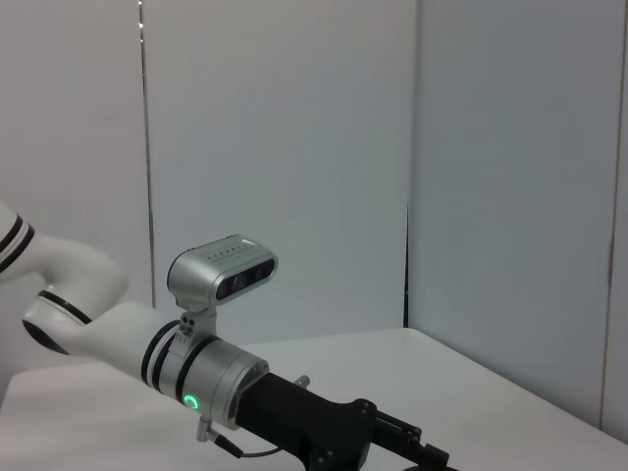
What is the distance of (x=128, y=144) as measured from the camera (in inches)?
30.60

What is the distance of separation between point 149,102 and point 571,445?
63.5 cm

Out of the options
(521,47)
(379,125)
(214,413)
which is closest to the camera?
(214,413)

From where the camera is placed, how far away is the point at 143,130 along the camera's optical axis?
2.568 ft

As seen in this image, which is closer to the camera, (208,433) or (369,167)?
(208,433)

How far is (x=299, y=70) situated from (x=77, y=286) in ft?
1.58

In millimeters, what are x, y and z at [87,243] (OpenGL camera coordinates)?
(-303, -8, -779)

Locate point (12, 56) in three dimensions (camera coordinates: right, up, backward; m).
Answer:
(-0.366, 0.215, -0.712)

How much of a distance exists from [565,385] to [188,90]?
0.59 metres

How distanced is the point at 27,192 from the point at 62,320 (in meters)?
0.33

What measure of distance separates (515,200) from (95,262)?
49.1 cm

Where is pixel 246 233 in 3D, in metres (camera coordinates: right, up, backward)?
(-0.108, 0.006, -0.860)

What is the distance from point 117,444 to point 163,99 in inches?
17.05

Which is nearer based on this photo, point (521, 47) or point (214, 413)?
point (214, 413)

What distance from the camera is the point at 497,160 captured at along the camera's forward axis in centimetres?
76.1

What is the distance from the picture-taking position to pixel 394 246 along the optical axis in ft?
3.15

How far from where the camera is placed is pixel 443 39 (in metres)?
0.85

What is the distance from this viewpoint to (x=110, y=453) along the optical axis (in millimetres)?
566

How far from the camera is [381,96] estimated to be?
2.978 ft

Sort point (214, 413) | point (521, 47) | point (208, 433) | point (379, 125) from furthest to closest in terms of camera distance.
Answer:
point (379, 125), point (521, 47), point (208, 433), point (214, 413)

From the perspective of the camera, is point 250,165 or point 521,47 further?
point 250,165

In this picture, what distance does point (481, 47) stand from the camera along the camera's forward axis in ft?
2.55

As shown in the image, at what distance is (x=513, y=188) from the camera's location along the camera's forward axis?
73.8 cm
